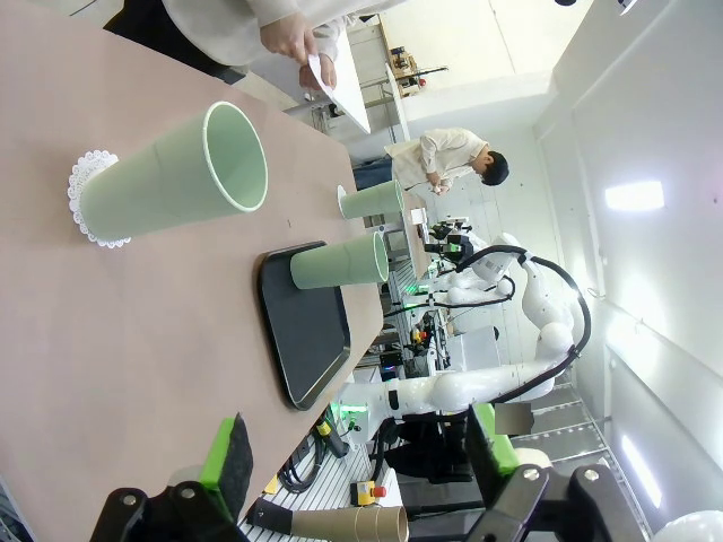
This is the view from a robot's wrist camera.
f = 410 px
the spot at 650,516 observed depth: 8.3 feet
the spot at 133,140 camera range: 1.3 feet
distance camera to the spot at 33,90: 0.8 feet
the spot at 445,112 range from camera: 13.0 feet
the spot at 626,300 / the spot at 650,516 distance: 6.7 feet
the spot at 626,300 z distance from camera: 10.6 feet
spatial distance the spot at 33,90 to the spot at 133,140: 0.5 feet
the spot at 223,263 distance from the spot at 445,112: 13.0 feet
